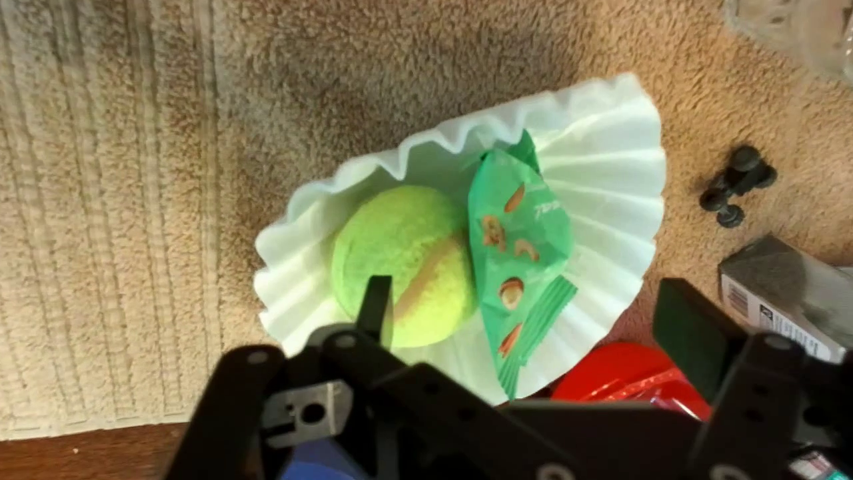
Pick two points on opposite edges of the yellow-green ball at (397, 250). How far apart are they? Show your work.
Real size ≈ 5.9 cm
Edge pixels: (389, 189), (410, 346)
Apparent size = √((410 - 389)² + (346 - 189)²) = 158 px
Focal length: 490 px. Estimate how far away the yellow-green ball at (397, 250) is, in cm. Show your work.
Depth = focal length · real size / apparent size = 490 · 5.9 / 158 = 18.3 cm
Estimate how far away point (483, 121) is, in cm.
14.7
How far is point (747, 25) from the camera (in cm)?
21.9
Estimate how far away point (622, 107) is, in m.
0.169
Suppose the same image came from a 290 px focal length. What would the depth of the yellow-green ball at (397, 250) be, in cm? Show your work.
Depth = focal length · real size / apparent size = 290 · 5.9 / 158 = 10.8 cm
